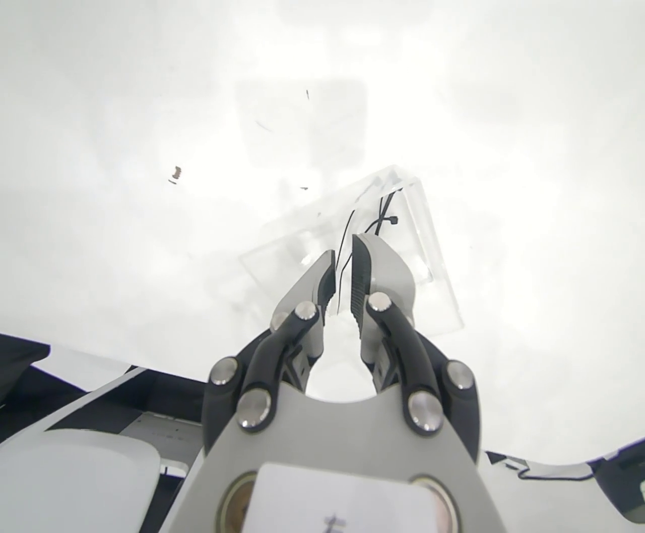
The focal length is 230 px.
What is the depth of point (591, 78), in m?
0.11
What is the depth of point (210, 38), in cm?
10.5
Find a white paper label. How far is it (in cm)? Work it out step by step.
Position in the image: (292, 498)
Endpoints: (251, 498), (433, 498)
Size in pixels = 433 - 251 = 182 px
Actual size ≈ 3.5 cm
Depth = focal length × actual size / size in pixels = 230 × 3.5 / 182 = 4.4 cm
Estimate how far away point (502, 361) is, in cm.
19.9
